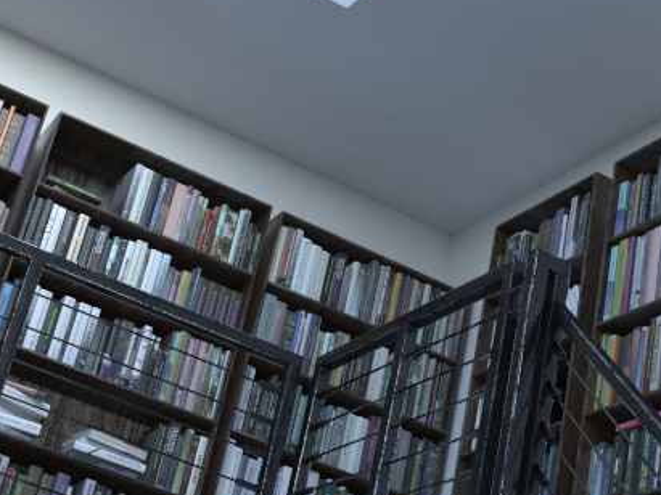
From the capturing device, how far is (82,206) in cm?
488

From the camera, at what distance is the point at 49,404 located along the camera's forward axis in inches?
192

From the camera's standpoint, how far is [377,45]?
16.0 ft

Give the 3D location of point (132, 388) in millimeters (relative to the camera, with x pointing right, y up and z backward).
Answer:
(-665, -472, -4771)

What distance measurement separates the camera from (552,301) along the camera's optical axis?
134 inches

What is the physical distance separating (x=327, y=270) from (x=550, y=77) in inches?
43.7

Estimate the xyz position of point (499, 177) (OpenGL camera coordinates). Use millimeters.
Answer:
(647, 269, -5491)

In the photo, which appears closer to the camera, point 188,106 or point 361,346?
point 361,346

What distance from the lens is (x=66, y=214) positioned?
191 inches

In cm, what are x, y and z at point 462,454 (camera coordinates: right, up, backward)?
(43, -67, -464)

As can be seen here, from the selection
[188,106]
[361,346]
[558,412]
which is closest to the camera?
[361,346]

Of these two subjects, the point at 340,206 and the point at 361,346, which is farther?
the point at 340,206

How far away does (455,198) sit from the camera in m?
5.70

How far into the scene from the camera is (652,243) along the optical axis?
166 inches

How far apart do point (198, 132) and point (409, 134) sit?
0.83 metres

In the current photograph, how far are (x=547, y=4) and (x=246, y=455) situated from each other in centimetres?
190

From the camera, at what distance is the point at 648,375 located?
3.99 meters

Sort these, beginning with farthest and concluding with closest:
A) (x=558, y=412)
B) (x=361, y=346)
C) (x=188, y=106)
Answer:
(x=188, y=106), (x=558, y=412), (x=361, y=346)

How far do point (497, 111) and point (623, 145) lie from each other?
46 centimetres

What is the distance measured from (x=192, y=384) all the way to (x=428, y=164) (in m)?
1.32

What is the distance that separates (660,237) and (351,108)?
147cm

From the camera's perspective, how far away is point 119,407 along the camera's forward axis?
4.91 metres
